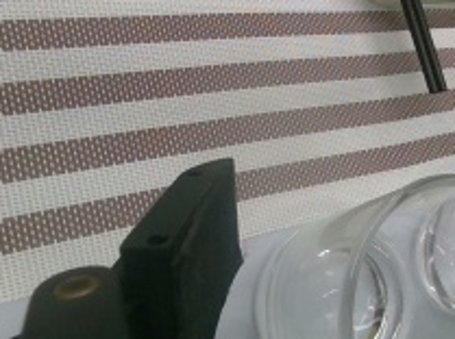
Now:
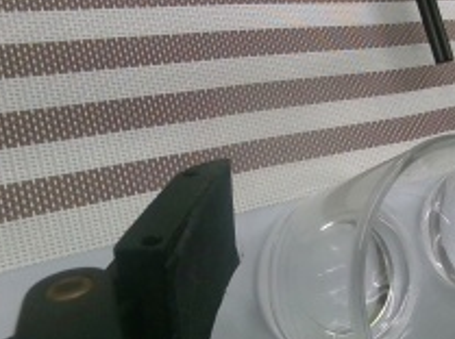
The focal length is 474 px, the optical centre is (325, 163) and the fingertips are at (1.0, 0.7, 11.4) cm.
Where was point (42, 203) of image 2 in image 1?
[50, 233]
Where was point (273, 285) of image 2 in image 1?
[270, 310]
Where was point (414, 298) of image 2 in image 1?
[408, 325]
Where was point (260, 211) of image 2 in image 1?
[258, 239]
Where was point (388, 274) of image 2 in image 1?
[383, 299]
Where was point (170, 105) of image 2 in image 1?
[173, 137]
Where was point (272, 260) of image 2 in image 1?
[270, 285]
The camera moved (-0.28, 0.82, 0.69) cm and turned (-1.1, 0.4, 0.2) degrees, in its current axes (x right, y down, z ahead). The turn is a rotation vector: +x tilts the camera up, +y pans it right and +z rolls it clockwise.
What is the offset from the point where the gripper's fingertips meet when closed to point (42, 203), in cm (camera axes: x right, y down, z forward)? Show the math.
Same point in image 1: (50, 233)
Lens distortion: small
With the camera's turn undone = (50, 233) rotated by (1.1, -0.4, -0.2) degrees = (47, 225)
Disparity in y = 225 - 203 = 22 px
Pixels from centre = 225 - 163 = 62 px
Depth = (focal length * move down - pixels from centre * move ahead) / disparity = (474 * 0.82 - 62 * 0.69) / 22 = (388.68 - 42.78) / 22 = 345.9 / 22 = 15.7 cm
Right of the camera = (x - centre x) * depth / focal length = (42 - 325) * 15.7 / 474 = -9.4 cm
Down from the camera = (y - centre y) * depth / focal length = (203 - 163) * 15.7 / 474 = 1.3 cm
Offset = (right, down, depth) - fingertips = (-9.4, 1.3, 15.7) - (1.0, 0.7, 11.4) = (-10.4, 0.6, 4.3) cm
If I closed now, would that point be between the fingertips? no
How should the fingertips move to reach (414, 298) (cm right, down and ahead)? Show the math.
Same point in image 1: (408, 325)
Lens distortion: small, but there's too little parallax to triangulate reliably
Depth by eye ≈ 20.2 cm
Right of the camera = (x - centre x) * depth / focal length = (414 - 325) * 20.2 / 474 = 3.8 cm
Down from the camera = (y - centre y) * depth / focal length = (298 - 163) * 20.2 / 474 = 5.8 cm
Offset = (right, down, depth) - fingertips = (3.8, 5.8, 20.2) - (1.0, 0.7, 11.4) = (2.8, 5.1, 8.8) cm
If I closed now, would that point be between the fingertips? no
